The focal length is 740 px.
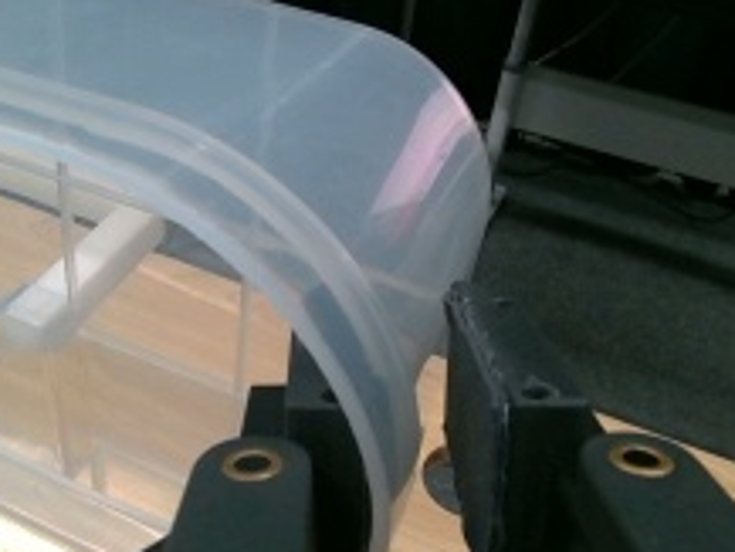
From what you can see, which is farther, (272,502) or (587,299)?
(587,299)

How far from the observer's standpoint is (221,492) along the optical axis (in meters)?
0.06

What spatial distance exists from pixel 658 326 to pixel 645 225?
1.282 feet

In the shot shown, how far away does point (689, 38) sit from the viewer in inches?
67.81

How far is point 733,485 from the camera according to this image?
420 millimetres

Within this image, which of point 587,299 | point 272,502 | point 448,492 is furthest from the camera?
point 587,299

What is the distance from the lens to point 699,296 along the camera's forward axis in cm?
167.3

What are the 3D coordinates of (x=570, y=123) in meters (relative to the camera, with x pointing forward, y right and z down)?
(1.647, 0.448, -0.337)

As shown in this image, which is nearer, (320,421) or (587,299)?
(320,421)

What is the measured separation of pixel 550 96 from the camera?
1627 mm

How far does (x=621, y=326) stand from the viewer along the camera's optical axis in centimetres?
156.6

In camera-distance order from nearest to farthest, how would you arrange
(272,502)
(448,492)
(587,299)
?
(272,502) → (448,492) → (587,299)

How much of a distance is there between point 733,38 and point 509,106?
1.829 ft

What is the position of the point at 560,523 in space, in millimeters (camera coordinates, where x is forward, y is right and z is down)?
(74, 19, 25)

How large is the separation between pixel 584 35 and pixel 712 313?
2.297 feet

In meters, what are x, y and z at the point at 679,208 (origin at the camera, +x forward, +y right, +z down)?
(1.964, 0.820, -0.178)

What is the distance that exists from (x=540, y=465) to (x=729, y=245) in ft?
6.50

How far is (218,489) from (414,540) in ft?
1.07

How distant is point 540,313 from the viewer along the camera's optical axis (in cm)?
156.7

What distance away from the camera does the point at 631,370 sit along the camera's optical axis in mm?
1461

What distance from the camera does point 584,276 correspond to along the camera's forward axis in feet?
5.53

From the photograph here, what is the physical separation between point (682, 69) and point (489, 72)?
490 mm
